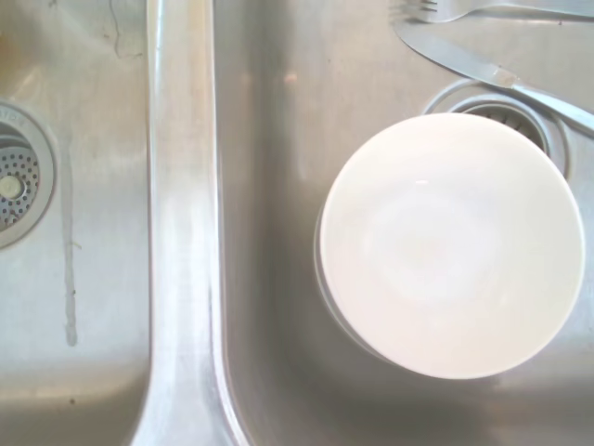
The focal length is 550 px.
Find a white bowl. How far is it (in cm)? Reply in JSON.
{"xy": [450, 242], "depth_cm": 33.6}
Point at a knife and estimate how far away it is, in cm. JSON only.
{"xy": [483, 67], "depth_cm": 42.2}
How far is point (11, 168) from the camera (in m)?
0.417
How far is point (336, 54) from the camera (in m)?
0.422
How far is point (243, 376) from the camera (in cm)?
24.9
